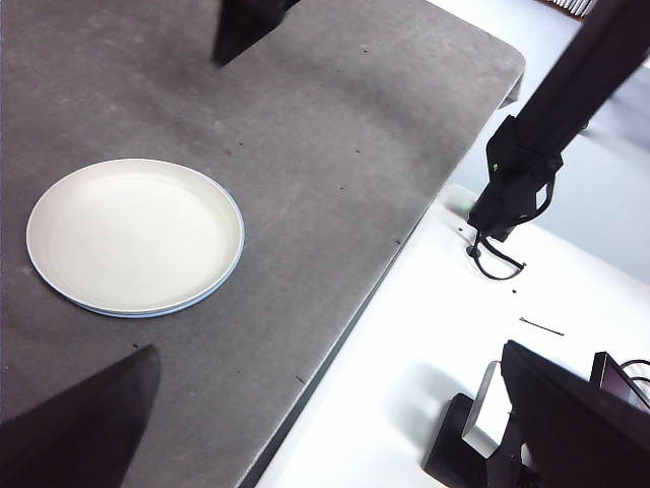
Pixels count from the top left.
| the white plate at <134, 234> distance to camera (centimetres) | 50.3 |
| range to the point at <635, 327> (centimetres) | 57.5 |
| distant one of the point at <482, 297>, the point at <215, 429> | point at <482, 297> |
